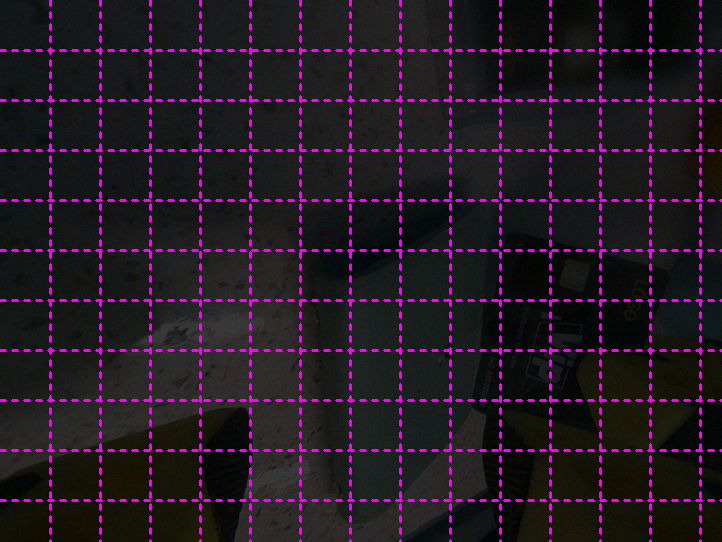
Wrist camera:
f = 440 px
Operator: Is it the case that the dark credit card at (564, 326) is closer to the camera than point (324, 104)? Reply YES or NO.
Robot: NO
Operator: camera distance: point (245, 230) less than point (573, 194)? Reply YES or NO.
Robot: YES
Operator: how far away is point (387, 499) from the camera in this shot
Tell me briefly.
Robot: It's about 6.8 inches away.
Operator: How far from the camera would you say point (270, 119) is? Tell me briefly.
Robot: Looks like 4.3 inches.
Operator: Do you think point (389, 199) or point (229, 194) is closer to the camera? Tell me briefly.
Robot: Point (229, 194).
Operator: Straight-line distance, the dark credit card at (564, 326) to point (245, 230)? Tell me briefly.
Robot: That's roughly 4.8 inches.
